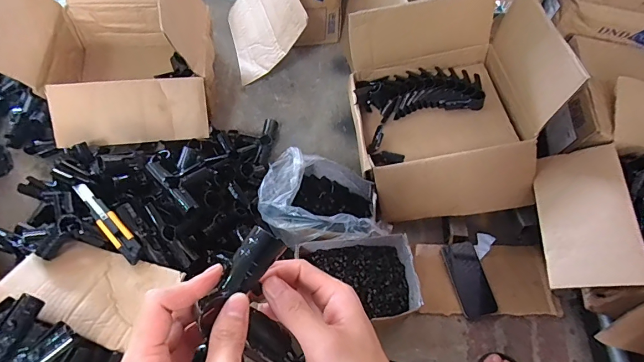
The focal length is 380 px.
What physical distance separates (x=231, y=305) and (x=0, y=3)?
93.1cm

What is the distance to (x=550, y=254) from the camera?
647 millimetres

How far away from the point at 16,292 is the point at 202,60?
568mm

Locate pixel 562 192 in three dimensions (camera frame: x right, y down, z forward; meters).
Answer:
(0.438, 0.021, 0.693)

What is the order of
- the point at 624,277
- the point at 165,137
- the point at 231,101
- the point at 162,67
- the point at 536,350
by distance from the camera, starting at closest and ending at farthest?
the point at 624,277 → the point at 536,350 → the point at 165,137 → the point at 231,101 → the point at 162,67

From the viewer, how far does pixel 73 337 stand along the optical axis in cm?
51.0

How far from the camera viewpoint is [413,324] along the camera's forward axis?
28.31 inches

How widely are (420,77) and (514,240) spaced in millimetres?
424

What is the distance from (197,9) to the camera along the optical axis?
933 mm

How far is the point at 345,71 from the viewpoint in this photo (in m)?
1.078

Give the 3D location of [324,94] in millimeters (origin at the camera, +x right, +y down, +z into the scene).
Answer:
(7, -233, 1023)

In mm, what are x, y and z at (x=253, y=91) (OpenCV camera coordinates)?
(-181, -239, 1007)

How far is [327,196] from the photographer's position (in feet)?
2.609

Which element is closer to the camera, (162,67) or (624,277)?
(624,277)

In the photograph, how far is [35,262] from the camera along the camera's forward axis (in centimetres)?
61.5

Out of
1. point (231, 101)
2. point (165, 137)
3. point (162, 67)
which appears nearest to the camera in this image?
point (165, 137)

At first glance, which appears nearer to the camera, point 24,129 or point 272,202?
point 272,202

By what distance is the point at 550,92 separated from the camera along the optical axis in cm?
68.6

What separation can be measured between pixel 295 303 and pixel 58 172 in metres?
0.616

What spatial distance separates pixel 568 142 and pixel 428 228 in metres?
0.329

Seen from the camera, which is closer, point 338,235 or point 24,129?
point 338,235

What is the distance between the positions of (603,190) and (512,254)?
0.213 m

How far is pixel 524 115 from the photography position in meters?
0.762
